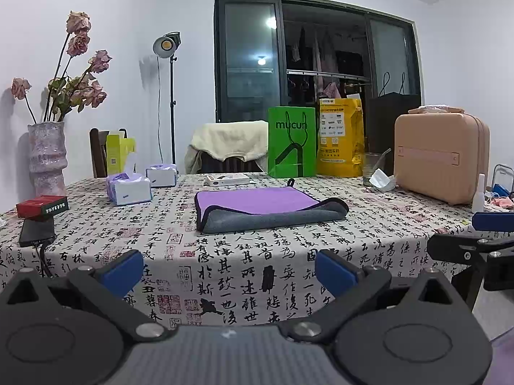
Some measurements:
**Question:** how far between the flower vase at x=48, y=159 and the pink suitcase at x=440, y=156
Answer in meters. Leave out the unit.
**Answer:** 1.09

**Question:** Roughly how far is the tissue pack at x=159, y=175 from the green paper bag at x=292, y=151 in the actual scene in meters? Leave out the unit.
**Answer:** 0.49

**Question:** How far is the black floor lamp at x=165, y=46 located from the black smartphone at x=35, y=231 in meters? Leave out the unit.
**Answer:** 1.89

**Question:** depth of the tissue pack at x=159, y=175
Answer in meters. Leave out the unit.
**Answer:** 0.86

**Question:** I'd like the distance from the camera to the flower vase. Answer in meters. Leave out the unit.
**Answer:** 0.66

